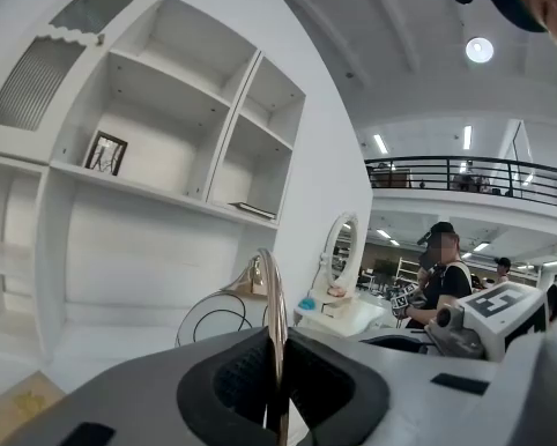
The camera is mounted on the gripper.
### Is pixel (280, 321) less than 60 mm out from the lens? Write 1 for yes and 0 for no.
0

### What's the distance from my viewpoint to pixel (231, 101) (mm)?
about 499 mm

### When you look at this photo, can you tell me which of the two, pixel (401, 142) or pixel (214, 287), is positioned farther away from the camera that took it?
pixel (401, 142)

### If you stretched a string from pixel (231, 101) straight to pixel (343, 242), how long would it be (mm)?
about 1543 mm

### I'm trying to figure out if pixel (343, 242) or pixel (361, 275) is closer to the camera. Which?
pixel (343, 242)

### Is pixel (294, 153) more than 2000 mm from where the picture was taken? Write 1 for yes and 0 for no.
0

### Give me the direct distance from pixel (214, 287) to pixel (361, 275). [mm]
about 6852 mm

